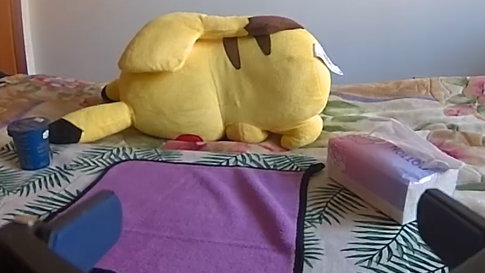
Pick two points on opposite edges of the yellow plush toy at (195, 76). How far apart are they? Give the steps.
Physical size ≈ 21.4 cm
Edges: (194, 134), (197, 14)
Size in the image = √((197 - 194)² + (134 - 14)²) = 120 px
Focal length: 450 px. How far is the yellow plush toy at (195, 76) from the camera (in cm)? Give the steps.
Distance from the camera = focal length × physical size / size in the image = 450 × 21.4 / 120 = 80.2 cm
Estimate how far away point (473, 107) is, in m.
0.906
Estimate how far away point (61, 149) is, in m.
0.668
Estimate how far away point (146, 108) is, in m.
0.751
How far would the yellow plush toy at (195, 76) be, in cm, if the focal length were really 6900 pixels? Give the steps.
Distance from the camera = focal length × physical size / size in the image = 6900 × 21.4 / 120 = 1230.5 cm
